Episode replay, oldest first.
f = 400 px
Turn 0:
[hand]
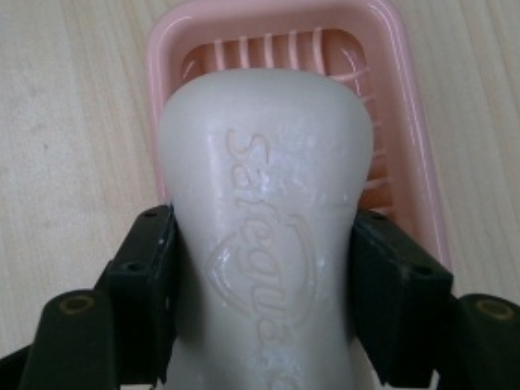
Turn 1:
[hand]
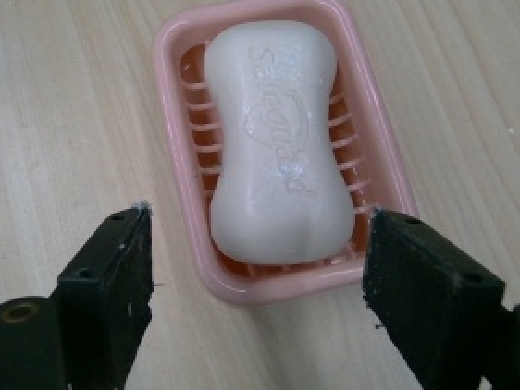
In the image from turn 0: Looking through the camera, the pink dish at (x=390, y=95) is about 138 mm away.
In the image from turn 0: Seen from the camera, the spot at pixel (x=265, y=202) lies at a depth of 71 mm.
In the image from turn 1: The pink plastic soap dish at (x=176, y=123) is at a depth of 155 mm.
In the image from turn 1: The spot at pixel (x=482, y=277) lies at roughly 71 mm from the camera.
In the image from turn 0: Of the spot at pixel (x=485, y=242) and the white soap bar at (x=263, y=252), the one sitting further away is the spot at pixel (x=485, y=242).
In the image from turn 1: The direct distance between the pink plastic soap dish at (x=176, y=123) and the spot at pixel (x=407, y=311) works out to 109 mm.
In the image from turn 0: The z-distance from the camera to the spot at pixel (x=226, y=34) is 135 mm.
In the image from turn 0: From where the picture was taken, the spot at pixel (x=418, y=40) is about 174 mm away.
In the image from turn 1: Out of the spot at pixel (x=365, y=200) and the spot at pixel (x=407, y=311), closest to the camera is the spot at pixel (x=407, y=311).
